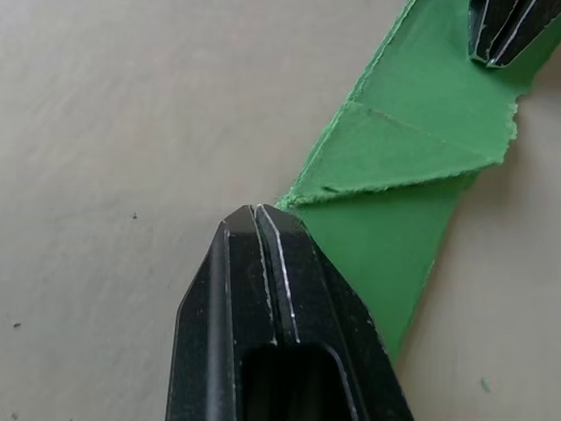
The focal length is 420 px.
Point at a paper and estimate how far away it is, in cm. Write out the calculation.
Pixel: (423, 121)
Endpoints: (345, 104), (475, 174)
Apparent span = √((475 − 345)² + (174 − 104)²) = 148 px
Physical span ≈ 3.9 cm
Depth = focal length × physical span ÷ apparent span = 420 × 3.9 ÷ 148 = 11.1 cm
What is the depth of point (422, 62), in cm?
12.6
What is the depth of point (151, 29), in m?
0.12
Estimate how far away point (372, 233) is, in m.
0.11
